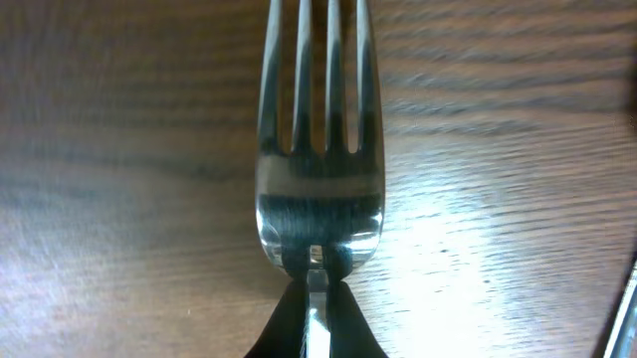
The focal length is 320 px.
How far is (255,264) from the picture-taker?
94 mm

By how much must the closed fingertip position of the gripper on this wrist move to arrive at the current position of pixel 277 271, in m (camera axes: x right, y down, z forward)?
(-0.011, -0.007, 0.000)

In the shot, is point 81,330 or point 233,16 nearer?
point 233,16

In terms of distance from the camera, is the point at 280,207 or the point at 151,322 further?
the point at 151,322

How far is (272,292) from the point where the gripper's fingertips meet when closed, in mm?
13

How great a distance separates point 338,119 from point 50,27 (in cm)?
6.6

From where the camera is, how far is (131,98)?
76 mm

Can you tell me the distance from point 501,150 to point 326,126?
0.150 ft

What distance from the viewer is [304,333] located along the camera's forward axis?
70mm

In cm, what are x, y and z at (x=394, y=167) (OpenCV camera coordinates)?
(2.0, -0.3, 8.3)

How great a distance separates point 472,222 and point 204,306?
8.4cm

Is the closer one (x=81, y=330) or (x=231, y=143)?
(x=231, y=143)

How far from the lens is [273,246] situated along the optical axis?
0.076 meters

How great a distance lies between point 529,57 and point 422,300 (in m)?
0.073

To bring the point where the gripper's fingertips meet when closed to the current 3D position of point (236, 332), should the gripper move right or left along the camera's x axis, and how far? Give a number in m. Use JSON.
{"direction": "left", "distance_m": 0.025}

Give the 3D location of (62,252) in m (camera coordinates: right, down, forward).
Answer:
(-0.073, 0.021, 0.092)

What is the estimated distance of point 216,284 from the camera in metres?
0.097

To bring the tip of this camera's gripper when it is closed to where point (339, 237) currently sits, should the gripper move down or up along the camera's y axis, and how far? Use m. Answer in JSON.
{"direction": "up", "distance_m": 0.021}

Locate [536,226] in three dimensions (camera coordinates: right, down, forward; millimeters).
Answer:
(63, 14, 91)

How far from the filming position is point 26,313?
100 mm

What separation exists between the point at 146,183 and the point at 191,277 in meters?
0.032

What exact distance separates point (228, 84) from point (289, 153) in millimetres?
22

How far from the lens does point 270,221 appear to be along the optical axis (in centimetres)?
7.4

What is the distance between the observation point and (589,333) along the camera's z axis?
0.351ft

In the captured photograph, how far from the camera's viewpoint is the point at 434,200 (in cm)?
8.7
